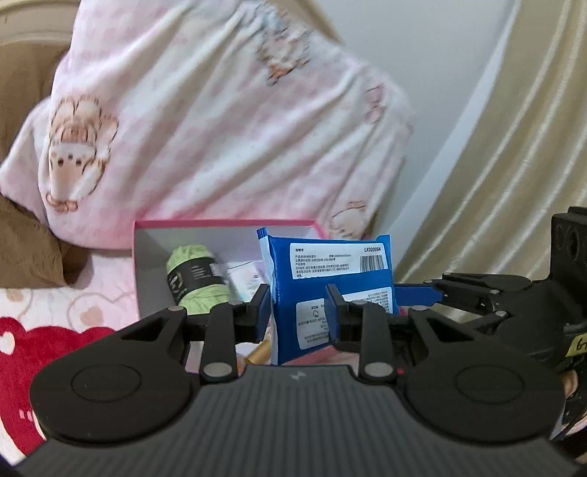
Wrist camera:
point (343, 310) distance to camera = 0.110 m
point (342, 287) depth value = 0.175 m
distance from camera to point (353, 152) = 0.439 m
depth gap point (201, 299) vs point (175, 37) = 0.081 m
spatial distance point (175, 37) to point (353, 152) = 0.322 m
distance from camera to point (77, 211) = 0.251 m
